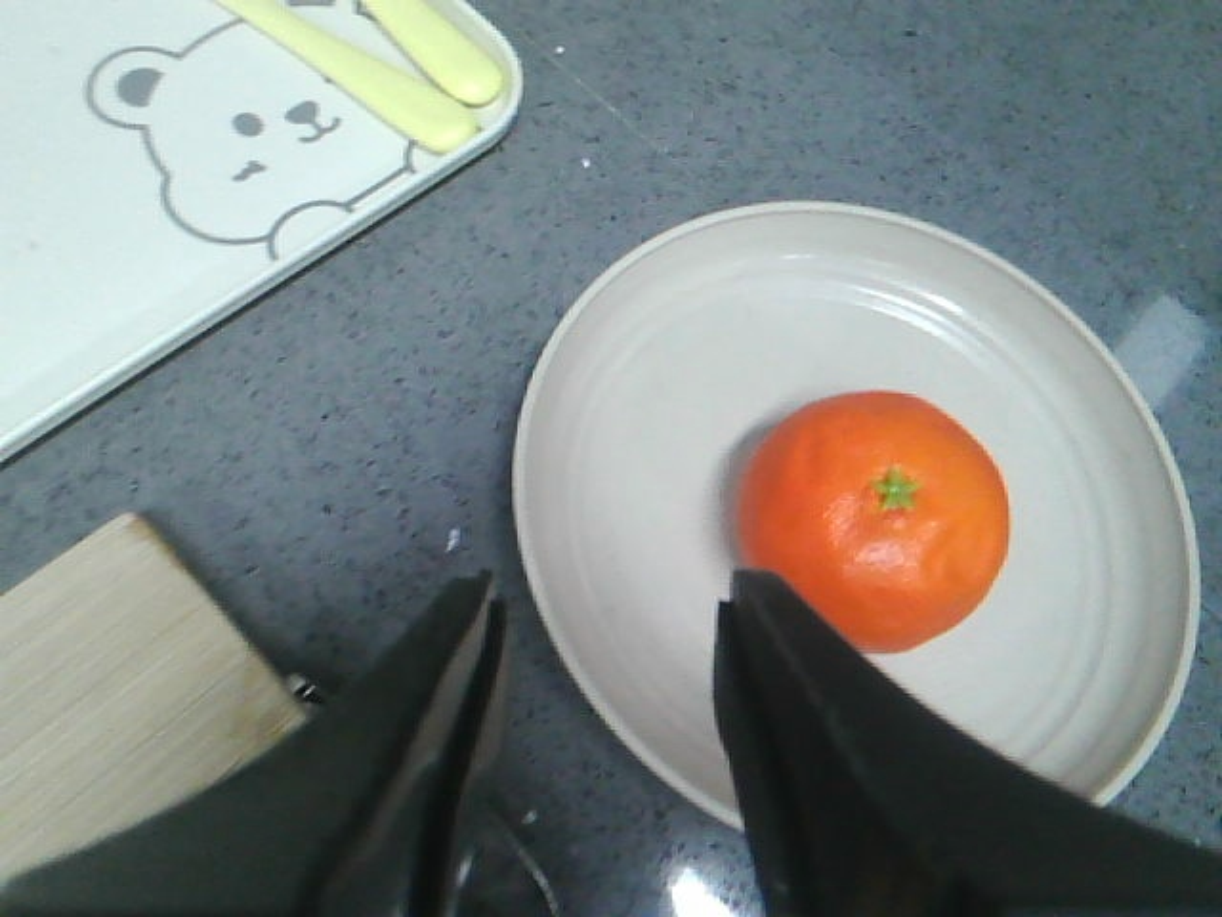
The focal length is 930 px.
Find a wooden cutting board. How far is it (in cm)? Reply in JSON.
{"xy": [138, 698], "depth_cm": 23.1}
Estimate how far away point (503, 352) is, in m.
0.303
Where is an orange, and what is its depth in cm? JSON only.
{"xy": [871, 501], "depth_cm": 23.5}
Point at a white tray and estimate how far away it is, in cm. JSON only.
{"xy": [138, 234], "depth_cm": 29.9}
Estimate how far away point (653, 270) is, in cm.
29.6
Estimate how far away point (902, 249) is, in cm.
31.3
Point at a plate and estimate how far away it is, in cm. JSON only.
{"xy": [749, 314], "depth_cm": 31.6}
